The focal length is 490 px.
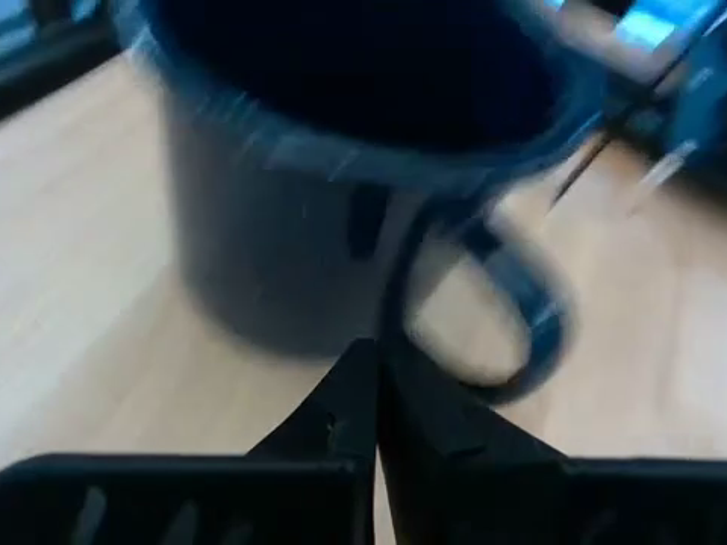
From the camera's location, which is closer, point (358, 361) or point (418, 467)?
point (418, 467)

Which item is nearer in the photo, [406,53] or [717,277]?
[406,53]

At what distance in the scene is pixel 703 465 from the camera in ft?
0.123

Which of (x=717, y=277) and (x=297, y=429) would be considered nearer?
(x=297, y=429)

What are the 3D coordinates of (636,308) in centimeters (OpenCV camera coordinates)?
(14.4, 1.9, 26.7)

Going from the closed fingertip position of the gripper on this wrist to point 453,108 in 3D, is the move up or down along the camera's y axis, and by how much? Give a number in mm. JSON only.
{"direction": "up", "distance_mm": 73}

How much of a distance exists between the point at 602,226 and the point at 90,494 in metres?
0.314

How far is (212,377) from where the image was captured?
0.145m

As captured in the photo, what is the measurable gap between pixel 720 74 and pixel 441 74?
344mm

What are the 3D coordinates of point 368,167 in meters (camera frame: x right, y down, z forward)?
(0.001, -0.017, 0.081)

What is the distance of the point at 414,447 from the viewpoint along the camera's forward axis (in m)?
0.073

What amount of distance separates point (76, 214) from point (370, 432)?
14.8 cm

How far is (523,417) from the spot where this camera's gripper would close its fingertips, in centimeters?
13.0

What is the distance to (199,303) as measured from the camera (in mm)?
157

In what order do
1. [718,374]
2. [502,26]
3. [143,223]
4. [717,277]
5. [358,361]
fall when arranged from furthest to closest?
[717,277] → [718,374] → [143,223] → [502,26] → [358,361]

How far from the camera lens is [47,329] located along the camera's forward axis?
14.0cm

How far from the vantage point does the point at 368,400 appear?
7.5 cm

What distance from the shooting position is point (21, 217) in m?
0.159

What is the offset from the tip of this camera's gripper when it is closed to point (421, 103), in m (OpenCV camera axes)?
(0.017, -0.076, 0.055)

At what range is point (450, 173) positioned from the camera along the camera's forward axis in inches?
3.28

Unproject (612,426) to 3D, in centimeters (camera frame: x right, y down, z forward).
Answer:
(10.9, 6.8, 22.2)

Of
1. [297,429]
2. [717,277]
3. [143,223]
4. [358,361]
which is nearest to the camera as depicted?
[297,429]

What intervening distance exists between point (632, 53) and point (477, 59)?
0.341 m

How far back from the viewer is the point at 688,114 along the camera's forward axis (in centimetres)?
35.3

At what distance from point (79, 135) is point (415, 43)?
0.133 m

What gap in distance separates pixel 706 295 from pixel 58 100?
1.126ft

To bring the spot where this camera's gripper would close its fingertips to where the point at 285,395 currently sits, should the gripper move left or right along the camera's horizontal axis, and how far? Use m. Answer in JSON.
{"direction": "left", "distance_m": 0.026}
